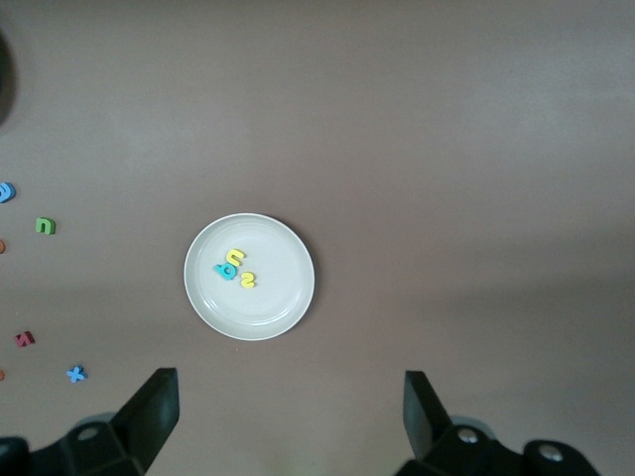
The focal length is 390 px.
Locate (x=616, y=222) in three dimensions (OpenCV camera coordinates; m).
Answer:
(0.440, -0.025, 0.564)

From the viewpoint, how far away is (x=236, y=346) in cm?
62.6

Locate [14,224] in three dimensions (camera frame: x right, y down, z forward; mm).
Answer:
(-488, -24, 607)

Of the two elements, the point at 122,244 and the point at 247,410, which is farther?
the point at 247,410

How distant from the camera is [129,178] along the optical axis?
586 mm

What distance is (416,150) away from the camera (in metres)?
0.56

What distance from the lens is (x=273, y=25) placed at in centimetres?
53.8

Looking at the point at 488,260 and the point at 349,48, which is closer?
the point at 349,48

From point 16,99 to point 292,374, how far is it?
0.60 meters

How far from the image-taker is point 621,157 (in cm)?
54.8

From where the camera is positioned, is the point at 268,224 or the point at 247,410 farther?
the point at 247,410

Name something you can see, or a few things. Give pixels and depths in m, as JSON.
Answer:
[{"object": "beige plate", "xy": [249, 276], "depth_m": 0.595}]

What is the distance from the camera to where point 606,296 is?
58.4 cm

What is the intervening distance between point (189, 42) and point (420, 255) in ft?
1.51

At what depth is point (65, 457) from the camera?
0.10 meters

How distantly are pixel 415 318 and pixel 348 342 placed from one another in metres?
0.11

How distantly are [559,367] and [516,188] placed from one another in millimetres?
297

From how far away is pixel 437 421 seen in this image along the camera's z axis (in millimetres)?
114
